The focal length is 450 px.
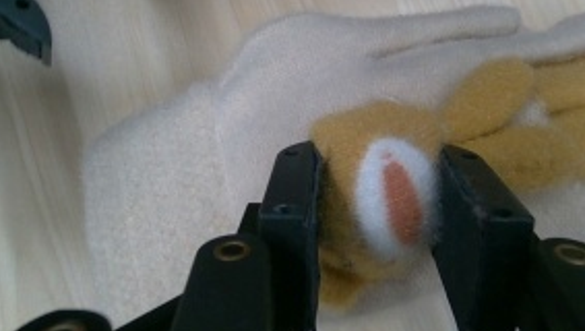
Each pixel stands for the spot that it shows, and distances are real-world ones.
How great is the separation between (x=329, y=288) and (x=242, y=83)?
0.053 m

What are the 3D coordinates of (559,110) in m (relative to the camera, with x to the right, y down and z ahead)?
(0.061, -0.013, 0.098)

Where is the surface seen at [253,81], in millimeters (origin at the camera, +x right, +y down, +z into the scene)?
(-10, -21, 112)

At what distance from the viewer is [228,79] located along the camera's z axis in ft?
0.386

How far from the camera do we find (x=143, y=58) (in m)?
0.209

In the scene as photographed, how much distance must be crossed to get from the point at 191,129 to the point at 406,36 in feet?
0.199

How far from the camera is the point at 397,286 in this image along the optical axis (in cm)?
9.8

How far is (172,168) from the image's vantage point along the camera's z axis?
0.370ft

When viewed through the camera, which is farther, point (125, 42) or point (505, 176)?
point (125, 42)

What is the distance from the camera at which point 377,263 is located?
0.287ft

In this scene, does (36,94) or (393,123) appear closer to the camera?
(393,123)

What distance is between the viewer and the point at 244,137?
0.347 ft

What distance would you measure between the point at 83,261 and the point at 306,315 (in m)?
0.152

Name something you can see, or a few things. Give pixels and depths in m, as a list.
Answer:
- fuzzy mustard-yellow glove (552, 118): 0.096 m
- cream fleece glove (203, 145): 0.111 m

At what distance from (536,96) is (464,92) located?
0.016 meters

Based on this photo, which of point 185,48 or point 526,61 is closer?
point 526,61

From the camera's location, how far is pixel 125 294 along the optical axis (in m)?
0.108

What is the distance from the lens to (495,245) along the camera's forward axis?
0.220ft
